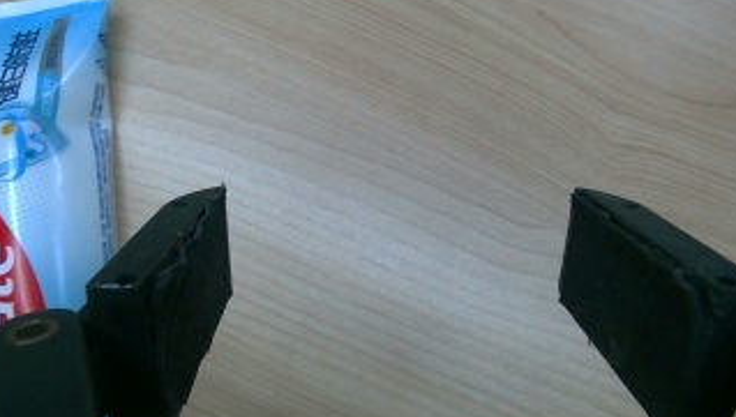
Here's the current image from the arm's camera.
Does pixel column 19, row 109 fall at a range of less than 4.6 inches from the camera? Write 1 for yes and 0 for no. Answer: 0
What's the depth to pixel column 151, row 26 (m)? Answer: 0.206 metres.
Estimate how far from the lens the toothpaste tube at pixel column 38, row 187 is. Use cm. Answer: 15.8 centimetres.
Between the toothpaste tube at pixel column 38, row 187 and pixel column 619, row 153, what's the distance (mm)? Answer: 218 millimetres.
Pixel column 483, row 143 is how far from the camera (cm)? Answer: 20.6 centimetres.
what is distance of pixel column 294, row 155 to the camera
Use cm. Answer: 19.7 centimetres.
